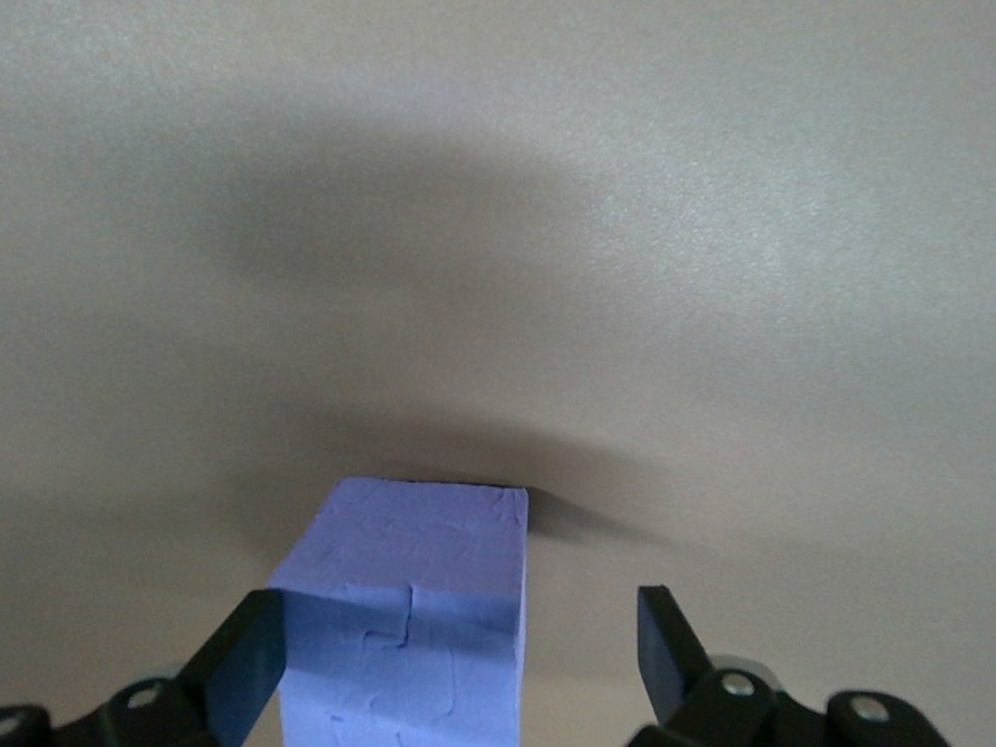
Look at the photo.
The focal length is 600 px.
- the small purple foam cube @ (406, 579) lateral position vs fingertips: left 1.2 cm
